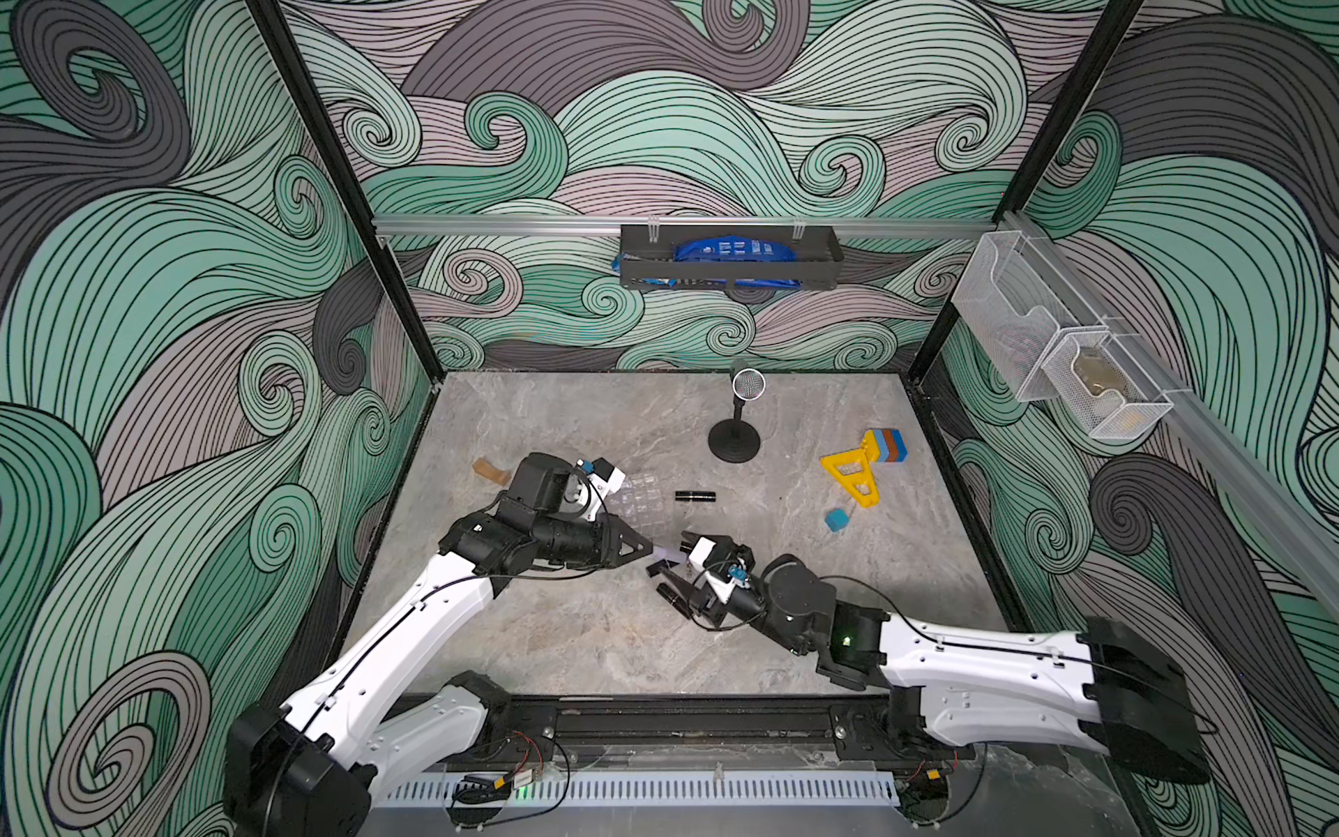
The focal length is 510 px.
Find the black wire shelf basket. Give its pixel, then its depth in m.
(659, 257), 0.959 m
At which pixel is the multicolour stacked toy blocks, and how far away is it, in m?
(890, 446), 1.070 m
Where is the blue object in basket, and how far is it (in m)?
(711, 250), 0.945 m
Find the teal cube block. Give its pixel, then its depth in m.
(837, 520), 0.972 m
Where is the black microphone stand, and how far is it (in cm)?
(734, 440), 109.2 cm
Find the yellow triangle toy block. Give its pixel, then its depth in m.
(853, 469), 1.065 m
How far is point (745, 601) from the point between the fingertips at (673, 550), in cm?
12.6
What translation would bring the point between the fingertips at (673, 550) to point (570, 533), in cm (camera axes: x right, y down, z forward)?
-13.1, -4.0, -7.1
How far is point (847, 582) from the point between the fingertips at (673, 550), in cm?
22.9
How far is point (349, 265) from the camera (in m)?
0.942
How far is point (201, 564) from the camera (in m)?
0.627
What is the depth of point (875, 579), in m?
0.906
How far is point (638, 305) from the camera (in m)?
1.140
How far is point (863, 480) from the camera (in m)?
1.026
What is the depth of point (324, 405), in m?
0.863
